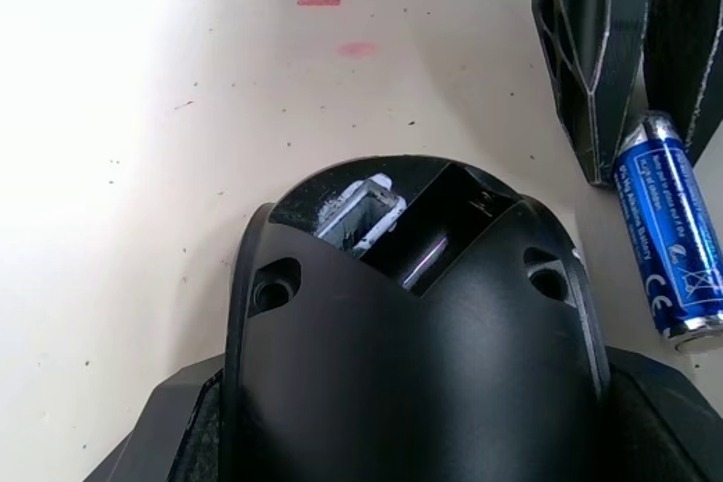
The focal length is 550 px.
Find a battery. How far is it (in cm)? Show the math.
Location: (687, 279)
Edge pixels: (633, 129), (709, 348)
Size in the image = sqrt((709 - 633)**2 + (348 - 129)**2) = 232 px
Real size ~ 4.4 cm
Depth = focal length * real size / size in the image = 550 * 4.4 / 232 = 10.4 cm
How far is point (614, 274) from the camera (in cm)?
11.0
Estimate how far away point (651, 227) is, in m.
0.101
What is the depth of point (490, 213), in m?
0.091
